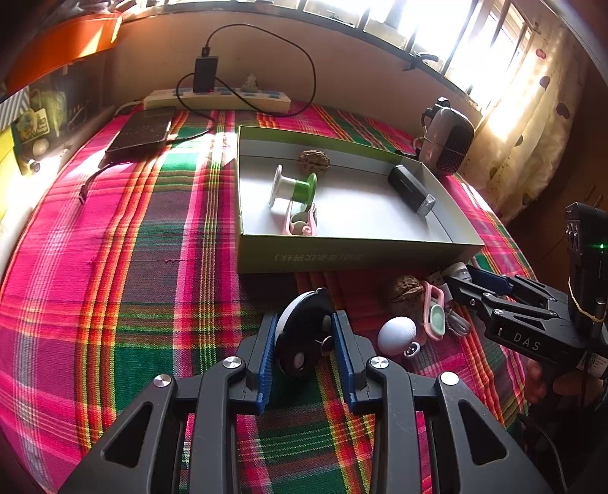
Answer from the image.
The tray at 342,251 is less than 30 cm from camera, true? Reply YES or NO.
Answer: YES.
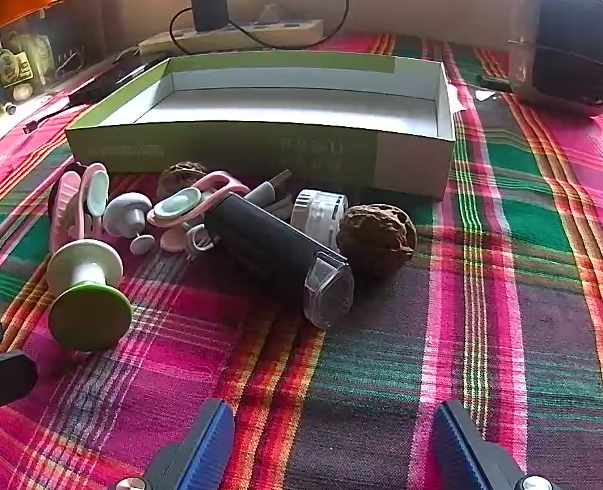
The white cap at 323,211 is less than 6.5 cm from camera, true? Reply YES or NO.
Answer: NO.
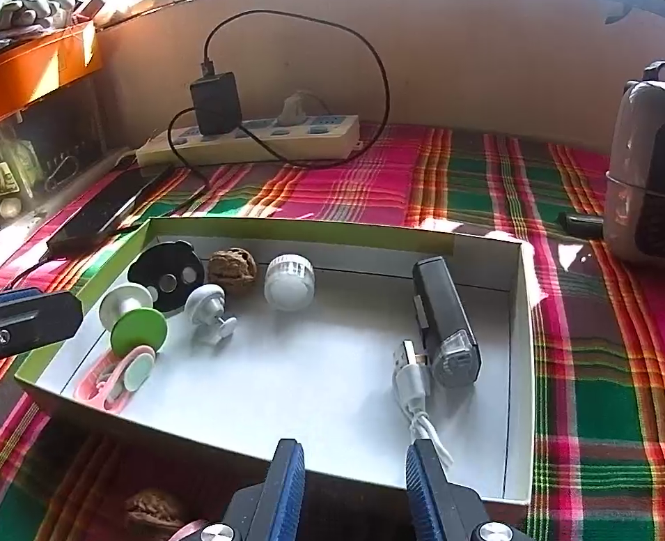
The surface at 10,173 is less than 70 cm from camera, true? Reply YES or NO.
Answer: YES.
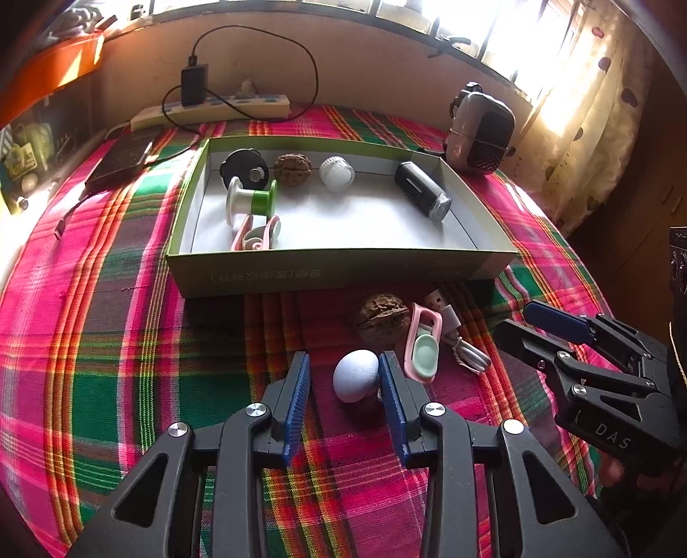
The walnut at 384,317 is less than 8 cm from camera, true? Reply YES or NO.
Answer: NO.
